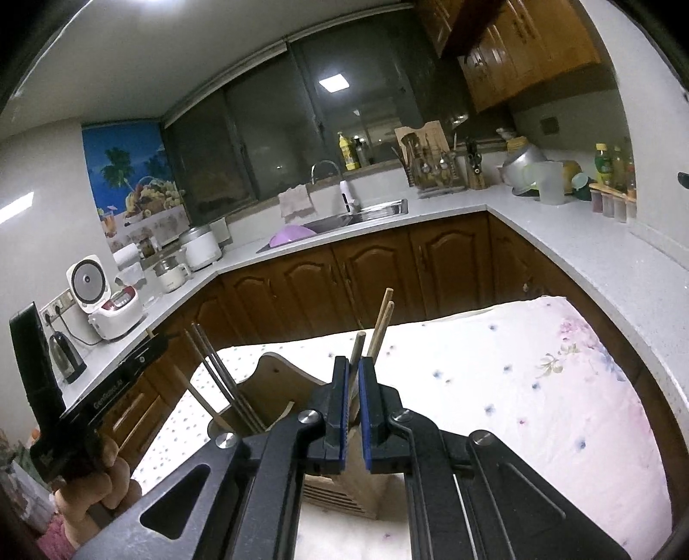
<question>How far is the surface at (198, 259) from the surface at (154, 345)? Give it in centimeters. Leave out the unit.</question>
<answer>157.7</answer>
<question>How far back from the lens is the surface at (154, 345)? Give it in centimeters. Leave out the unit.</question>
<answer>19.1</answer>
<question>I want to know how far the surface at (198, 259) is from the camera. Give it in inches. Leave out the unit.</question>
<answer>59.7</answer>
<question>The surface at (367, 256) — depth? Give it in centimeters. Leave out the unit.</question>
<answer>118.7</answer>
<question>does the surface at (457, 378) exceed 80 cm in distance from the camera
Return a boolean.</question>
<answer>false</answer>
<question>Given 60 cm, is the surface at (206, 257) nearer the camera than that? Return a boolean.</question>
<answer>false</answer>
